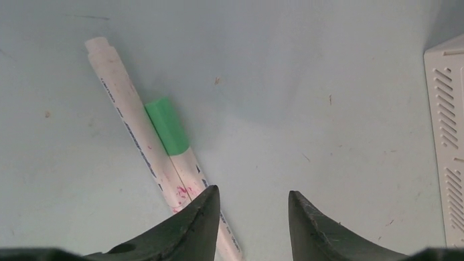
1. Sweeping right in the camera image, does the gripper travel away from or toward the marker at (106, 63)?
Away from.
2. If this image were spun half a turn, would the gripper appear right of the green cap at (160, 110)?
No.
